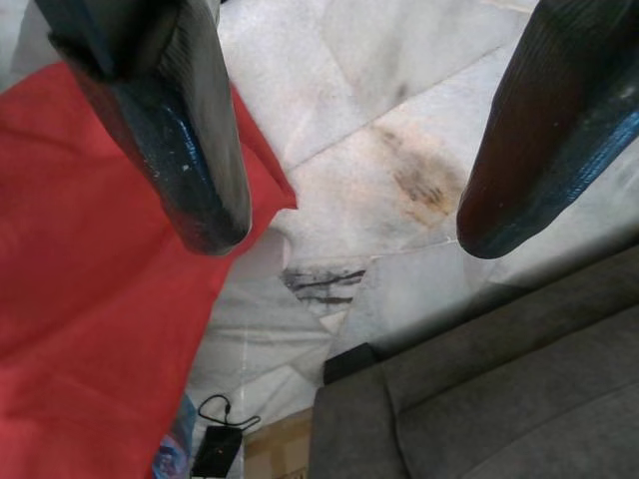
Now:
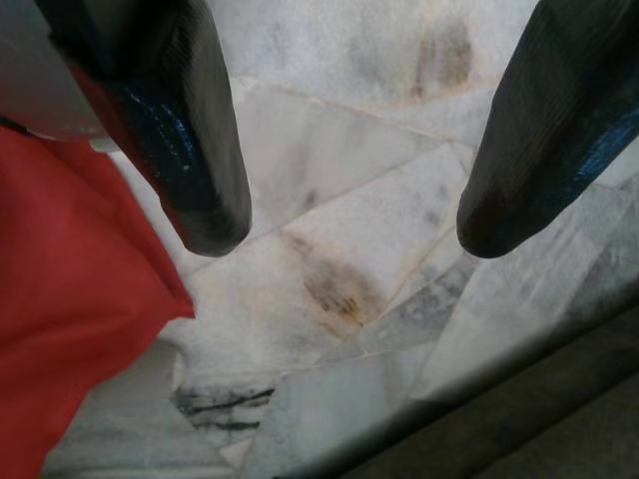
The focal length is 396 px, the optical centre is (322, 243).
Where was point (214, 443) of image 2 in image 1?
[315, 313]
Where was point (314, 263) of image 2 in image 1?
[403, 156]
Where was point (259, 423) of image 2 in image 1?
[352, 298]
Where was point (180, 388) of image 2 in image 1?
[287, 268]
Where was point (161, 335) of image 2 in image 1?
[271, 224]
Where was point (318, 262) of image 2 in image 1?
[407, 155]
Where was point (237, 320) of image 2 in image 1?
[333, 210]
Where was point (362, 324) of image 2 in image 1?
[448, 213]
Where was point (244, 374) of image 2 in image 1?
[339, 257]
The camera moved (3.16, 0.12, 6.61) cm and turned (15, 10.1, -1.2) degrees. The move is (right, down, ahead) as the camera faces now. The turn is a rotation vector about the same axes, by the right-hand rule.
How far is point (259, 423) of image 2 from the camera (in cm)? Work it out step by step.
Match in image 1: (352, 298)
Lens distortion: small
Corrected for the turn = (352, 298) rotated by (-15, -10.1, 1.2) degrees = (279, 411)
Disparity in x = 279 − 259 = 20 px
Pixels from centre = 279 − 322 = -43 px
Depth = (focal length × move right − pixels from centre × move ahead) / disparity = (396 × 3.16 − (-43) × 6.61) / 20 = (1251.36 − (-284.23)) / 20 = 1535.59 / 20 = 76.8 cm
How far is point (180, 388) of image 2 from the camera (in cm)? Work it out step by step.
Match in image 1: (287, 268)
Lens distortion: small
Corrected for the turn = (287, 268) rotated by (-15, -10.1, 1.2) degrees = (209, 378)
Disparity in x = 209 − 180 = 29 px
Pixels from centre = 209 − 322 = -113 px
Depth = (focal length × move right − pixels from centre × move ahead) / disparity = (396 × 3.16 − (-113) × 6.61) / 29 = (1251.36 − (-746.93)) / 29 = 1998.29 / 29 = 68.9 cm
